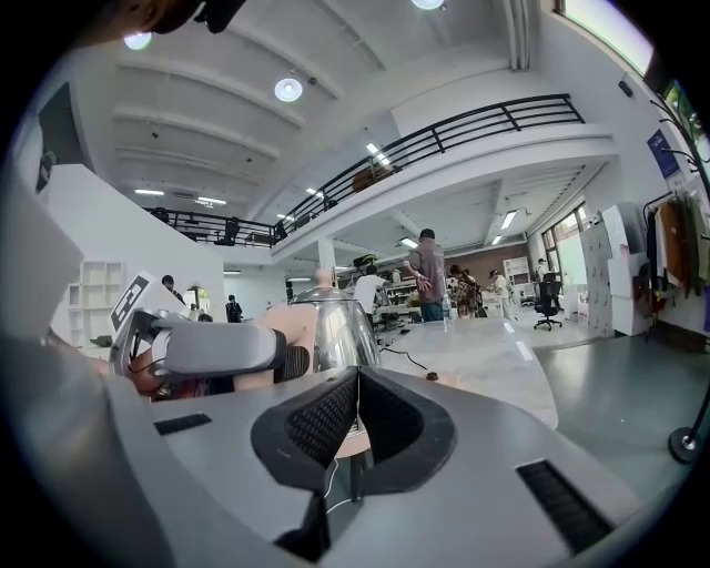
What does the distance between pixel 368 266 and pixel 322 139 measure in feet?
12.828

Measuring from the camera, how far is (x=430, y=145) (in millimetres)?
2148

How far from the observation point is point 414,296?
8.038 ft

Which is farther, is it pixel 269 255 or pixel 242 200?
pixel 242 200

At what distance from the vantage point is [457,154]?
5.711 feet

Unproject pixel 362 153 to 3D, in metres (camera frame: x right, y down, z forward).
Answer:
(0.154, -3.844, 4.207)

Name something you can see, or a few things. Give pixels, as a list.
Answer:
- kettle [333, 328]

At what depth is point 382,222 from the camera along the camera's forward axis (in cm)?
358.1

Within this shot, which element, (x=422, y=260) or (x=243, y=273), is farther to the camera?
(x=243, y=273)

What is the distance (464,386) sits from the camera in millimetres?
392

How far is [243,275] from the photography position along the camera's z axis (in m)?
4.938

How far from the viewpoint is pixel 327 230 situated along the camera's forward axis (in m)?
3.266

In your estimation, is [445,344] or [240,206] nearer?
[445,344]

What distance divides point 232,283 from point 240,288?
12.16 inches

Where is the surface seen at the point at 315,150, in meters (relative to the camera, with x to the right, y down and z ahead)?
(-1.135, -3.683, 3.826)

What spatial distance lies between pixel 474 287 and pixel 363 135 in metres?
4.686

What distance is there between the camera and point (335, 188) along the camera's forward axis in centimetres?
333.5

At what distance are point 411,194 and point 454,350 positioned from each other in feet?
7.468
